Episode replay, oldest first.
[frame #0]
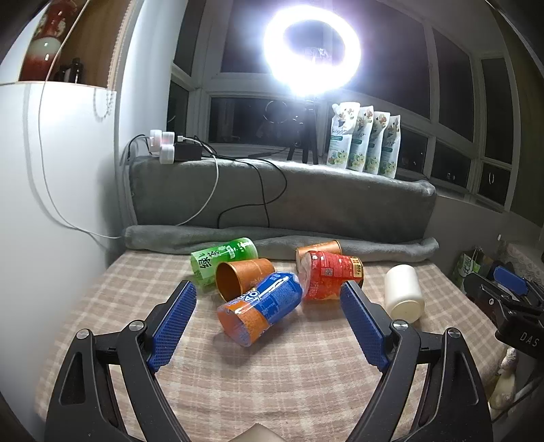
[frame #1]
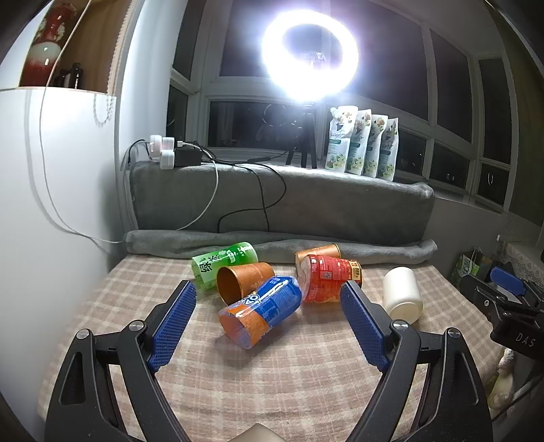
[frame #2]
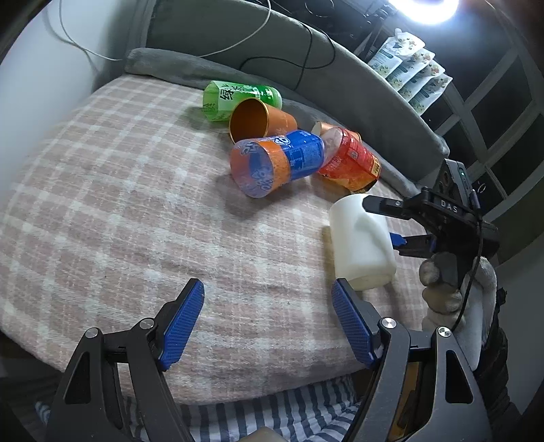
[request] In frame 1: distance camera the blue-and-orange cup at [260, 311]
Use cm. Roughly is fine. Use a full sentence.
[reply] Looking through the camera, the blue-and-orange cup at [260, 311] is about 25 centimeters away.
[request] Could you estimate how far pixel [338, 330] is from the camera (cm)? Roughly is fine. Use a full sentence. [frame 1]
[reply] Pixel [338, 330] lies at roughly 29 centimeters from the camera.
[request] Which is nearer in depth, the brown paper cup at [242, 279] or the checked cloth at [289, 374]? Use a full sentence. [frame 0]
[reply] Between the brown paper cup at [242, 279] and the checked cloth at [289, 374], the one closer to the camera is the checked cloth.
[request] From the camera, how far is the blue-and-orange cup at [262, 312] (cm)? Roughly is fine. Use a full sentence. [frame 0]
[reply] From where the picture was taken, the blue-and-orange cup at [262, 312] is about 25 centimeters away.
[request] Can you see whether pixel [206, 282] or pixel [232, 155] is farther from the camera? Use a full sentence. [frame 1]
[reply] For pixel [206, 282] versus pixel [232, 155], the deeper object is pixel [232, 155].
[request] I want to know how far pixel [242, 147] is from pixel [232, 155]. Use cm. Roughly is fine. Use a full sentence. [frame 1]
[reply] A straight line from pixel [242, 147] to pixel [232, 155] would be 9 centimeters long.
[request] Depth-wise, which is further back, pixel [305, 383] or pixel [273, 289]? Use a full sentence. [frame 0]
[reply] Between pixel [305, 383] and pixel [273, 289], the one lying at greater depth is pixel [273, 289].
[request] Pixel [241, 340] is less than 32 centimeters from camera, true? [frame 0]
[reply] yes
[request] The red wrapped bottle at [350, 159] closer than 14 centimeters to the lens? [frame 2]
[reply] no
